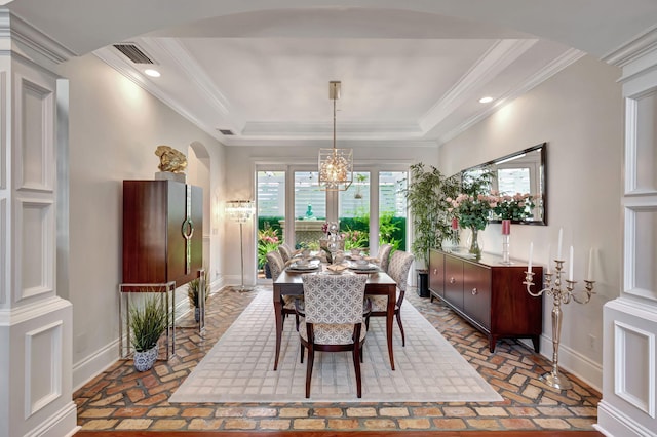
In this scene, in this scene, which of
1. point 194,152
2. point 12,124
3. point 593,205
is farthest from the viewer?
point 194,152

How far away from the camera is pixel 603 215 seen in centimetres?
233

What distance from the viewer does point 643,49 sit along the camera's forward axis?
1634mm

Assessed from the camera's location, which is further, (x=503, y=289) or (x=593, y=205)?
(x=503, y=289)

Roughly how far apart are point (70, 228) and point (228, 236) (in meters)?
3.49

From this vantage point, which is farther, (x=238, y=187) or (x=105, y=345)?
(x=238, y=187)

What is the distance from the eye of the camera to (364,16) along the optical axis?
2072 millimetres

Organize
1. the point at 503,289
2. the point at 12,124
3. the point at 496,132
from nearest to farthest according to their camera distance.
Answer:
the point at 12,124
the point at 503,289
the point at 496,132

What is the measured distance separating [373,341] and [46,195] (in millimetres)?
2927

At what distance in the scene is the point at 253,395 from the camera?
2240 millimetres

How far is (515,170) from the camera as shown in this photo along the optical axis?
334 centimetres

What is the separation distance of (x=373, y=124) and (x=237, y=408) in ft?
15.1

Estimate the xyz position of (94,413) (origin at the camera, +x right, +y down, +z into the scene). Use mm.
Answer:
(-1568, 1313, 2031)

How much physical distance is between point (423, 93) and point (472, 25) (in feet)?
6.17

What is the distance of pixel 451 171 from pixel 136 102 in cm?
462

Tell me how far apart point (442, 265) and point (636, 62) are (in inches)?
118

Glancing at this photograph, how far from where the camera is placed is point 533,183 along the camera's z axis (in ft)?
10.2

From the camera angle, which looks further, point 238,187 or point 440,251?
point 238,187

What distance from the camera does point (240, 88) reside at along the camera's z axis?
12.4 ft

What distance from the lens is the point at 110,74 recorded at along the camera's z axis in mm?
2721

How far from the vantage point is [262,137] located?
548cm

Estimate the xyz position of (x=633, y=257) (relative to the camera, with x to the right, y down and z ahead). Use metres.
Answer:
(1.73, 0.22, 1.71)

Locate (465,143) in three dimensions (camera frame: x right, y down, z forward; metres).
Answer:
(2.11, -1.16, 4.65)
